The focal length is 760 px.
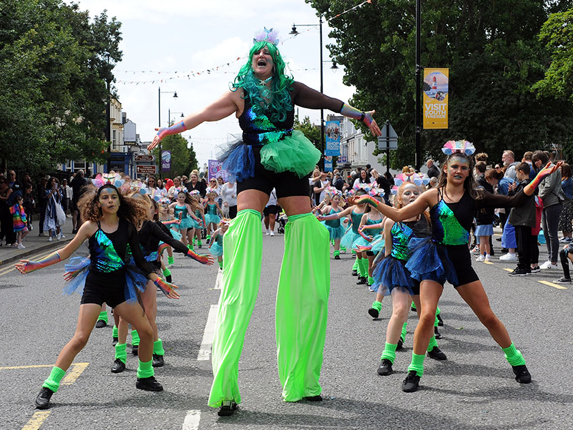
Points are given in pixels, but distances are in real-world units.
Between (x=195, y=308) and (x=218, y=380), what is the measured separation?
187 inches

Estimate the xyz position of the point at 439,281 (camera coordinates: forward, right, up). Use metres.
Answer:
(5.67, 1.13, -0.49)

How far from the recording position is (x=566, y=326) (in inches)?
316

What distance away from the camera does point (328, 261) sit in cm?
516

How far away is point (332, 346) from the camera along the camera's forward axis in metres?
7.04

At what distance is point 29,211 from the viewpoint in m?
25.3

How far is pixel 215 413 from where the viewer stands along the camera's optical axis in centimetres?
490

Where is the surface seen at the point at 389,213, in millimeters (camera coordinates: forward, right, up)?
(5587, 752, 7)

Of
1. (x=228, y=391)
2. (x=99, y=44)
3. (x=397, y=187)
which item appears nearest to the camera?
(x=228, y=391)

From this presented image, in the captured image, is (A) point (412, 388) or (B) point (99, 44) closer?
(A) point (412, 388)

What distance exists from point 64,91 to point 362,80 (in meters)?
14.3

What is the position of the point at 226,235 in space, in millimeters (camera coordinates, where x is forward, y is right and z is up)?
(5065, -396, -134)

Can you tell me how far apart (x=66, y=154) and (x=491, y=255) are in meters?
27.5

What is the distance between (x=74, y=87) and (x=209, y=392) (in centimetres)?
3982

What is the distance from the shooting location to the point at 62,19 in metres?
37.0

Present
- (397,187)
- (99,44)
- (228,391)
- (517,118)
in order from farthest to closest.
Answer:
1. (99,44)
2. (517,118)
3. (397,187)
4. (228,391)

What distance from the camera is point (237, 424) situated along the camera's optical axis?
4.65 m

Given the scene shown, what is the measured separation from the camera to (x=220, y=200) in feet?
71.5

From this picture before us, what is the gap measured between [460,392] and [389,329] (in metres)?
0.86

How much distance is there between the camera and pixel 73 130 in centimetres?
3747

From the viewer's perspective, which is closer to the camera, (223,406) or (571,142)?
(223,406)

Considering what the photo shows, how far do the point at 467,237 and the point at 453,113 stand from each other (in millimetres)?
31723

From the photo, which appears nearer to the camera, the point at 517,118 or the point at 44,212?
the point at 44,212
